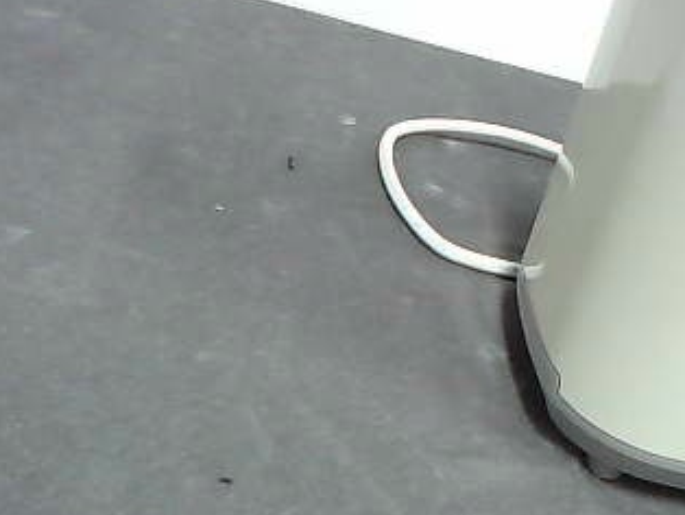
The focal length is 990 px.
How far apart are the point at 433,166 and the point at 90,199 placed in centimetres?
19.8

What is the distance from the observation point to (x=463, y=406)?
0.365 metres

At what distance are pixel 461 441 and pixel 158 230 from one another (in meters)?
0.164

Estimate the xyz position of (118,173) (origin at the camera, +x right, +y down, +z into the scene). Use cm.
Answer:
(-9.9, -3.7, 46.9)

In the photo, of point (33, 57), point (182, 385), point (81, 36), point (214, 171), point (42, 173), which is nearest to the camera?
point (182, 385)

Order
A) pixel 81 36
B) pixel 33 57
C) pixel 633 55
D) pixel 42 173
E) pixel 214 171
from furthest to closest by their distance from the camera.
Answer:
pixel 81 36 → pixel 33 57 → pixel 214 171 → pixel 42 173 → pixel 633 55

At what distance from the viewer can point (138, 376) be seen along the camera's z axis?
0.343m

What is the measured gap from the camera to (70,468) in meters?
0.299

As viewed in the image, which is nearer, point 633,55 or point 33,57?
point 633,55

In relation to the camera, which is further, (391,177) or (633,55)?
(391,177)

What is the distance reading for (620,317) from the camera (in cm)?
31.6

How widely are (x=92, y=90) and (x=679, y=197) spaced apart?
34.5cm

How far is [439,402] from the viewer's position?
1.193 feet

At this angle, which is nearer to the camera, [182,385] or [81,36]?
[182,385]

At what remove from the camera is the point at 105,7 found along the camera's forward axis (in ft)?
2.170

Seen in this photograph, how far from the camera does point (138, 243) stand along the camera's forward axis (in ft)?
1.373

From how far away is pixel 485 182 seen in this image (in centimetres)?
55.5

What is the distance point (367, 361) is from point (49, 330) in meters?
0.113

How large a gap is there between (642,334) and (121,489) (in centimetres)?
16.8

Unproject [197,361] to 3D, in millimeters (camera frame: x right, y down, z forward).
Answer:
(-51, 37, 358)

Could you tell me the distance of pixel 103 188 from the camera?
453 millimetres

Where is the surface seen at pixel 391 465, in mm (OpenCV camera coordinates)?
(16, 70, 327)
